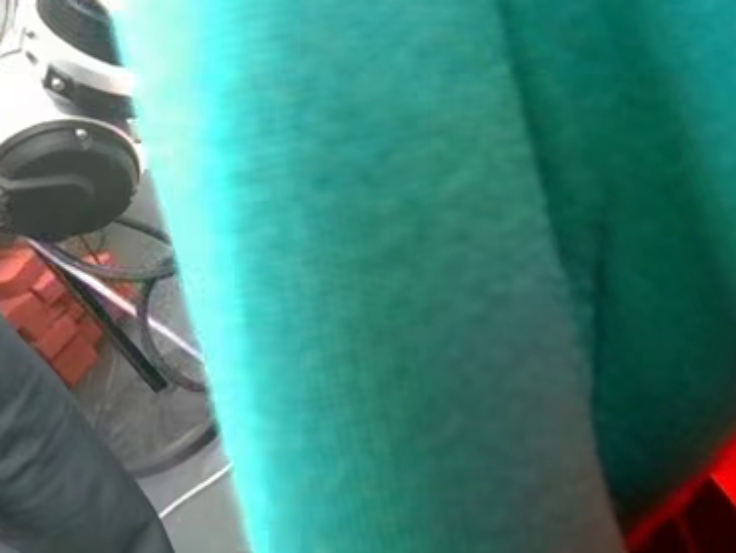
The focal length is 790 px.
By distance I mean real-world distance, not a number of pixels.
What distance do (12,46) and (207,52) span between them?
1.054 feet

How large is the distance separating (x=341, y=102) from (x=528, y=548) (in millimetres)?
31

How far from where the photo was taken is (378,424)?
0.050 m

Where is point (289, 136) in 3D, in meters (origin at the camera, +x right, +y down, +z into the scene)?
(-0.005, -0.009, 0.050)

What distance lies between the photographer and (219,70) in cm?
5.0

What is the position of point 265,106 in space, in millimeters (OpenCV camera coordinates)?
(-6, -11, 50)

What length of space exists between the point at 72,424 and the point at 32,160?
62.2cm

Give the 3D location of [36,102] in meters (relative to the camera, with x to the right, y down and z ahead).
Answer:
(-0.133, -0.070, 0.326)

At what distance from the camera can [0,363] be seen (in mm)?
789

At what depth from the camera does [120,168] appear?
343 millimetres

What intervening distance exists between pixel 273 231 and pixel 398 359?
0.011 m

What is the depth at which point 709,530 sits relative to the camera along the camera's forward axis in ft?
0.219

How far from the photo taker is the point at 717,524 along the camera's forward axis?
0.067 meters

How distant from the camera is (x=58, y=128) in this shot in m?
0.327

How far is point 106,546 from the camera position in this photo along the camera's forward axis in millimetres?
931

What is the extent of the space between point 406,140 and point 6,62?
32.8 cm

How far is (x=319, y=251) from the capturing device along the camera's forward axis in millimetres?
50
